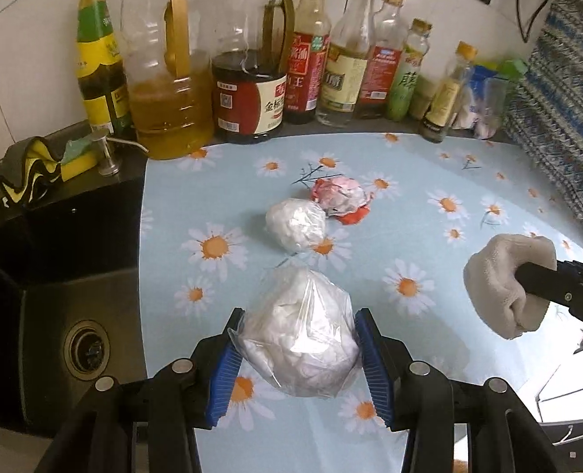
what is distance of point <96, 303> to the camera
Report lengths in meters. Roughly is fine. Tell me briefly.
The distance between the lens and point <96, 303> is 0.39 m.
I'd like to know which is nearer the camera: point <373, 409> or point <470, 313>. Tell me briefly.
Out of point <373, 409> and point <470, 313>, closest to the camera is point <373, 409>.
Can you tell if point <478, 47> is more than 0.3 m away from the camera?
Yep
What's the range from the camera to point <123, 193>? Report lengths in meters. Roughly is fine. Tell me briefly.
Point <123, 193> has a depth from the camera of 0.32 m.
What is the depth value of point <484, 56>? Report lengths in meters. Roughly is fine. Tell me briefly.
Point <484, 56> sits 0.40 m from the camera.
